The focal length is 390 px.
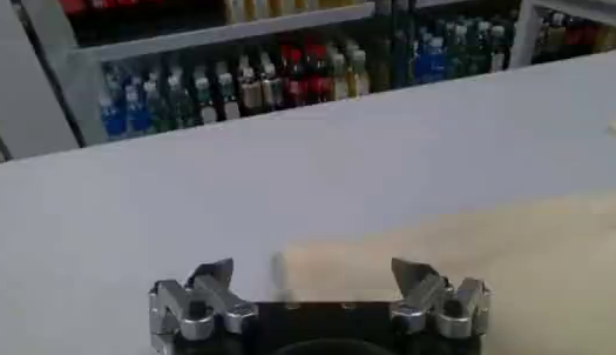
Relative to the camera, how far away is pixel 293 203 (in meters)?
0.32

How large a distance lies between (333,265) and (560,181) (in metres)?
0.20

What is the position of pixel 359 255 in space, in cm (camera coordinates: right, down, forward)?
(3.6, 5.4, 27.4)

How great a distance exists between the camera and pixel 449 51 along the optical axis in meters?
1.29

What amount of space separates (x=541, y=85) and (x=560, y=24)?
108.4 centimetres

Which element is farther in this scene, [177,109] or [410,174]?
[177,109]

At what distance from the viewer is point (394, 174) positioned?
0.35 m

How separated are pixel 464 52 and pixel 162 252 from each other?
49.50 inches

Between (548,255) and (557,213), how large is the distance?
0.157ft

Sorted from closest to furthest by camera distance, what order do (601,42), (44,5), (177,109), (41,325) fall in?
(41,325)
(44,5)
(177,109)
(601,42)

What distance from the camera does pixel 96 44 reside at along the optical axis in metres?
1.03

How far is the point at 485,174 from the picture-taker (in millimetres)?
337

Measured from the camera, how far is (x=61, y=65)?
1.01 m

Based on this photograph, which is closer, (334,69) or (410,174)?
(410,174)

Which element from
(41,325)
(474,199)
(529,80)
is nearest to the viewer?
(41,325)

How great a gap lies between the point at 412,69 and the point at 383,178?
1.01 meters

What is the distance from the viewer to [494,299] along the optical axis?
23.7 centimetres

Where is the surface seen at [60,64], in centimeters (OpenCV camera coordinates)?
(-66.8, -30.5, 100.3)

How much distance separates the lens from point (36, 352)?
0.23 meters

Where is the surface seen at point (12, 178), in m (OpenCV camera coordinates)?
(-0.313, 0.001, 0.392)

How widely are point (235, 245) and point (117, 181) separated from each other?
0.16m

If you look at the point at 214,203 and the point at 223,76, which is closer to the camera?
the point at 214,203

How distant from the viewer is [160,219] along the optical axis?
0.32m
